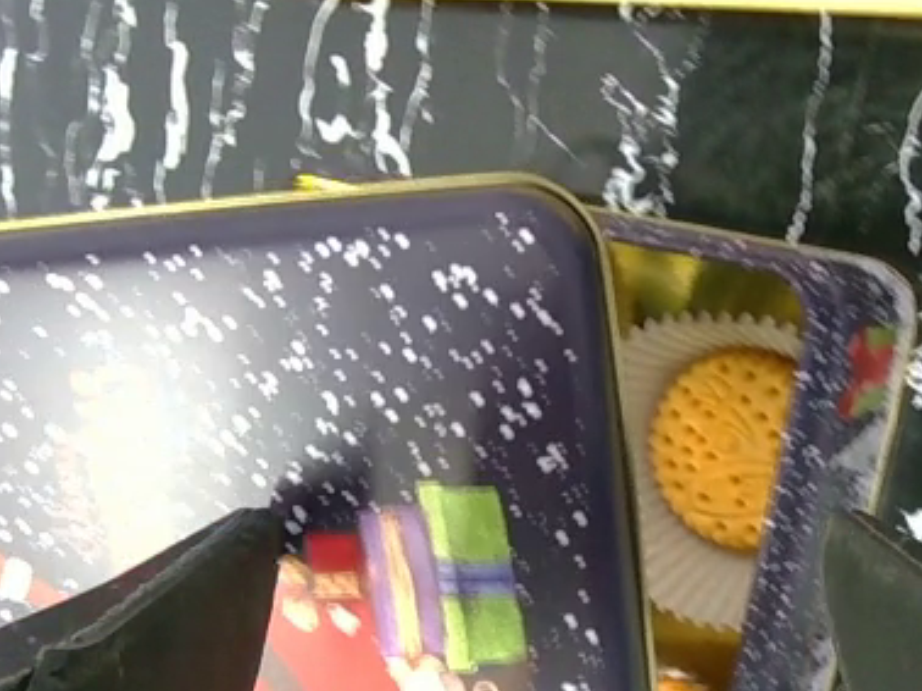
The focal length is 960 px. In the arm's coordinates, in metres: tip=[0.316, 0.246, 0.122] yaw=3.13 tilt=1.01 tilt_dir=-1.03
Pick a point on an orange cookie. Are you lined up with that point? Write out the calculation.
Orange cookie: pixel (718, 435)
Where the gripper would land, going straight down: (544, 532)
Error right in the image: about -0.024 m, ignoring height (the point only appears right of the landing spot because of the viewpoint)
Error up in the image: about 0.007 m
Image right, in the arm's axes = (cos(yaw), sin(yaw)) = (cos(3.13), sin(3.13)) = (-1.000, 0.012)
Image up, in the arm's axes = (-sin(yaw), cos(yaw)) = (-0.012, -1.000)
Move = error right * image right + error up * image up = -0.024 * (-1.000, 0.012) + 0.007 * (-0.012, -1.000) = (0.024, -0.007) m
New position = tip + move = (0.316, 0.246) + (0.024, -0.007) = (0.340, 0.239) m
Length of the move = sqrt(0.024^2 + (-0.007)^2) = 0.025 m
Lined up (within 0.02 m)? 0.025 >= 0.02, so no
